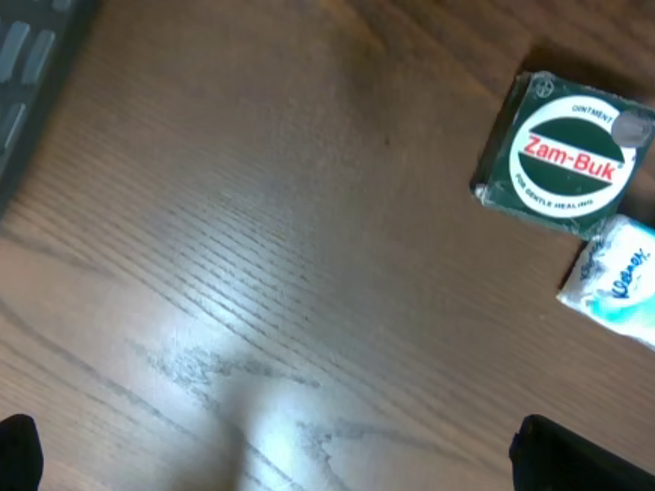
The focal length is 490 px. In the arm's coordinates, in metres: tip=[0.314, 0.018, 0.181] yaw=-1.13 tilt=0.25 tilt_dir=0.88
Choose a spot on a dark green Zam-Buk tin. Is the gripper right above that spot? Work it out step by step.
Dark green Zam-Buk tin: pixel (574, 134)
Going straight down, the gripper lands at: (306, 253)
Offset right in the image ≈ 0.124 m
Offset up in the image ≈ 0.066 m
Image right, in the arm's axes = (cos(yaw), sin(yaw)) = (cos(-1.13), sin(-1.13)) = (0.427, -0.904)
Image up, in the arm's axes = (-sin(yaw), cos(yaw)) = (0.904, 0.427)
Move = offset right × image right + offset up × image up = 0.124 × (0.427, -0.904) + 0.066 × (0.904, 0.427) = (0.113, -0.084) m
New position = tip + move = (0.314, 0.018) + (0.113, -0.084) = (0.427, -0.066) m
Length of the move = √(0.113² + (-0.084)²) = 0.141 m
Lined up (within 0.02 m)? 0.141 ≥ 0.02, so no
